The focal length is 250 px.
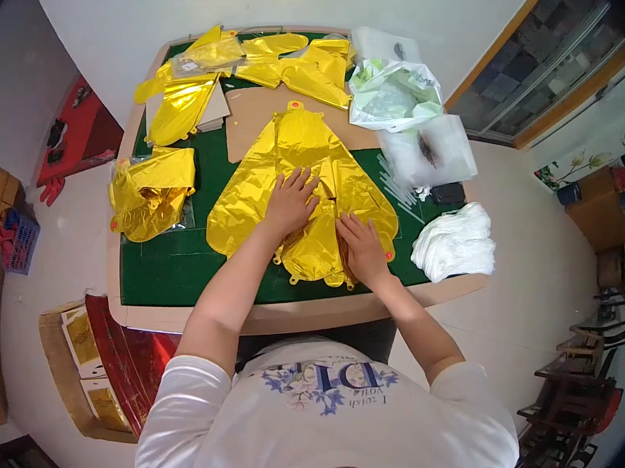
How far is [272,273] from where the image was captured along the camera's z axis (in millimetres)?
469

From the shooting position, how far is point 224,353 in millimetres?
269

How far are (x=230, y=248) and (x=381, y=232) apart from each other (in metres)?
0.315

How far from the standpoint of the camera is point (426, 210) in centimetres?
54.8

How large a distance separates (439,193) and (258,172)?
43.3 centimetres

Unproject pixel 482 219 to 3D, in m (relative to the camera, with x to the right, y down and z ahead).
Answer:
(0.448, -0.038, 0.545)

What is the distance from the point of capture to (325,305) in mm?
445

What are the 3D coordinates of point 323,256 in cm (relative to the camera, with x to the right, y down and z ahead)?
(2.1, 4.4, 48.7)

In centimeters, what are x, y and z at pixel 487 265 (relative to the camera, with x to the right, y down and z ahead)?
(45.5, 8.1, 52.6)

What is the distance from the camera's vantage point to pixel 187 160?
458mm

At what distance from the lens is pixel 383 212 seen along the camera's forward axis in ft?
1.741

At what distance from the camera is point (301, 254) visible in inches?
18.86

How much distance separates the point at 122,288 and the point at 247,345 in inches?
12.20

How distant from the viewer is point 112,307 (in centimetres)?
39.4

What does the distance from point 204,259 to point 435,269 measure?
47.0 cm

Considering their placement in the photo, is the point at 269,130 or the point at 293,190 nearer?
the point at 293,190

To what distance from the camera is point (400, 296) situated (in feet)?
1.358

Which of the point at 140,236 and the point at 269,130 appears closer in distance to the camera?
the point at 140,236

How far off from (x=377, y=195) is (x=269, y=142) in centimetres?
26.9

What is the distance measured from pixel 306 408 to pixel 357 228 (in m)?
0.334
